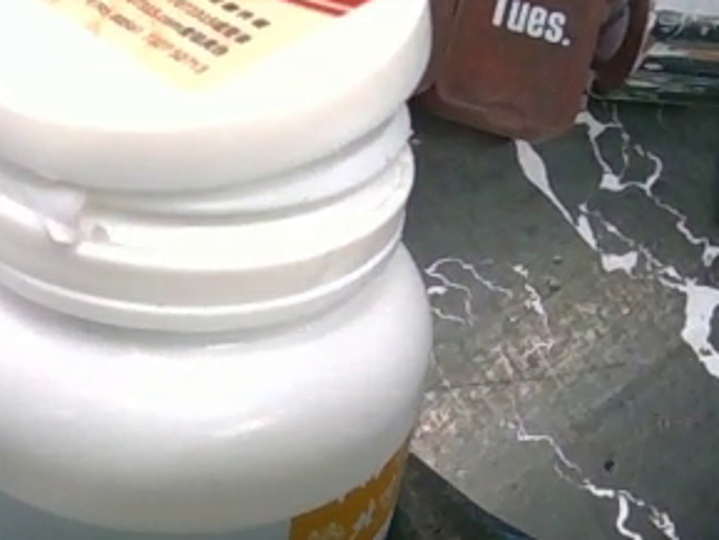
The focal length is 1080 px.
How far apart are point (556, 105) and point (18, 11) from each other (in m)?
0.152

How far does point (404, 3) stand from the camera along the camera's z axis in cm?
8.0

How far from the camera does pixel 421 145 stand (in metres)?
0.233

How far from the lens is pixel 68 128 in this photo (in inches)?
2.75

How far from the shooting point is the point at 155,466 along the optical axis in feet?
0.267

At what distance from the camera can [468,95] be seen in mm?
212

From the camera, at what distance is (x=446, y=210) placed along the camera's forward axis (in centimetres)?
23.4

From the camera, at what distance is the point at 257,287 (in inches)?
3.09

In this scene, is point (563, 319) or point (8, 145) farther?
point (563, 319)

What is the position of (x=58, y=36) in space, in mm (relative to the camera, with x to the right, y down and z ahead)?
(-22, -17, 75)

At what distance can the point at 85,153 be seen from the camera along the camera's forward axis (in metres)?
0.070

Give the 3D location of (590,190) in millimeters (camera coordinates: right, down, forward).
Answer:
(48, -17, 241)

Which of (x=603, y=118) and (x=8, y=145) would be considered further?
(x=603, y=118)

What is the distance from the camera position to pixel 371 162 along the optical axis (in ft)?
0.263

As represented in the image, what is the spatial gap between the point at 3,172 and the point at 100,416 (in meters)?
0.020

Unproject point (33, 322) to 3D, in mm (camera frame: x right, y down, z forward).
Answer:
(-25, 4, 80)

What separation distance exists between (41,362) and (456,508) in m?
0.049

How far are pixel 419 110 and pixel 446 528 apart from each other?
0.141m
